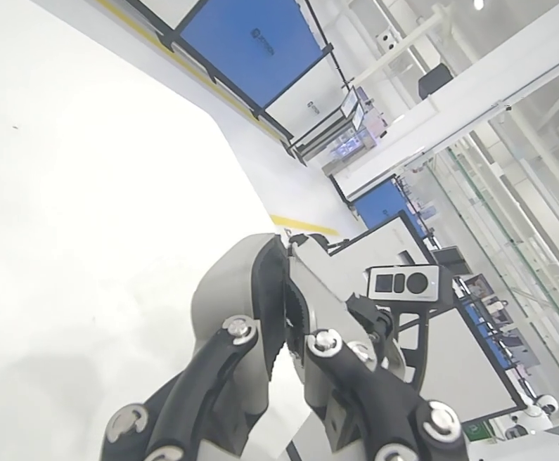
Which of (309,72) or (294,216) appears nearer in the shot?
(294,216)

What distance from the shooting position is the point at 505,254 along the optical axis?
15.649 ft

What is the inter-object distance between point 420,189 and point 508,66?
6.815ft

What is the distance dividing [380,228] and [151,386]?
0.864 m

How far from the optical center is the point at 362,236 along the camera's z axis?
0.996 meters

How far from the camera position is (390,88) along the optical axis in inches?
195.33

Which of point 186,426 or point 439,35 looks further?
point 439,35

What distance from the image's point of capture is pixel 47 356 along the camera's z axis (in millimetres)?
189

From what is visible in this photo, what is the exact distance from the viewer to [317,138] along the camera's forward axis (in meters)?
3.825

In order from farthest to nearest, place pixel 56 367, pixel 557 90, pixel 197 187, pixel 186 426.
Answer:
1. pixel 557 90
2. pixel 197 187
3. pixel 56 367
4. pixel 186 426

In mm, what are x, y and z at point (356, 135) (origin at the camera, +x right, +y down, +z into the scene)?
(980, -1186, 4109)

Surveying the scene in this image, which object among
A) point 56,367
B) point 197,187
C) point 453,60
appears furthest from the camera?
point 453,60

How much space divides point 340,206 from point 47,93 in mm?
3952

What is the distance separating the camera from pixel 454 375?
91.1 centimetres

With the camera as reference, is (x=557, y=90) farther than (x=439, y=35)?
No

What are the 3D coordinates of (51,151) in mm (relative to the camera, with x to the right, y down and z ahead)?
(-197, -67, 282)

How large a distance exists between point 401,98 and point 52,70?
17.503ft

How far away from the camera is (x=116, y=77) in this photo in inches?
17.03

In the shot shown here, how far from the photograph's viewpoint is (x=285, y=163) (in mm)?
3310

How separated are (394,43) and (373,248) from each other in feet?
16.480

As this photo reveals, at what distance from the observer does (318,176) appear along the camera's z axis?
413.0 cm

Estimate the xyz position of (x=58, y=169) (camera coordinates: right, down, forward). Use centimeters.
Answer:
(-19.0, -5.1, 27.9)

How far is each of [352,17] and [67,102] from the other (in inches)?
227.21
